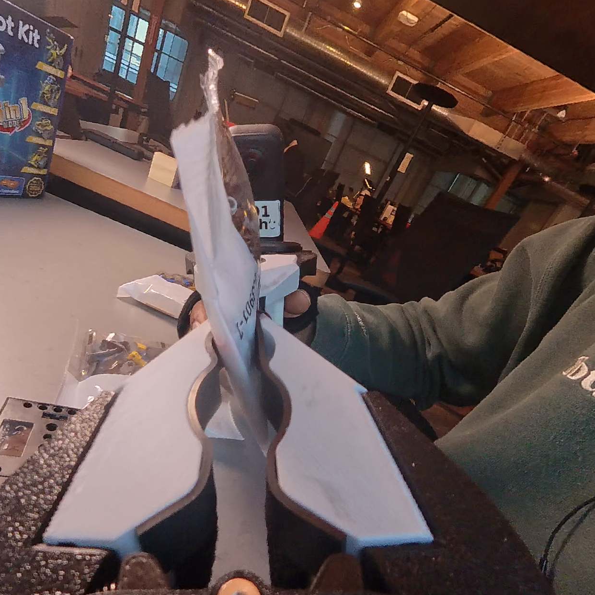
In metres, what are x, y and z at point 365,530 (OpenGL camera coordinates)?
(0.012, -0.040, -0.062)

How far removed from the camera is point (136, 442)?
7.4cm

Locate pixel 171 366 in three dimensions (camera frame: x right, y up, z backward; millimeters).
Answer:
(-34, -20, -100)

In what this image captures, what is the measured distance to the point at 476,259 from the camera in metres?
1.24

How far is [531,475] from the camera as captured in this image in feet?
0.80

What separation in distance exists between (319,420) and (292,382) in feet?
0.05

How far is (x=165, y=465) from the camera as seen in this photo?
7.0 centimetres

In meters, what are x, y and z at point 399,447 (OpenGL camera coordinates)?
(0.021, -0.033, -0.081)

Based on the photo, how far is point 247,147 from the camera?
297 mm

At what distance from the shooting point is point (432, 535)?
6.2 cm

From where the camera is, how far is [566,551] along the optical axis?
0.20 m

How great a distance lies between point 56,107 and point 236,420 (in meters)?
0.53

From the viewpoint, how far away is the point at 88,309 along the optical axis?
0.37m

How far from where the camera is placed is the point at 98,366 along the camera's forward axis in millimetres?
285
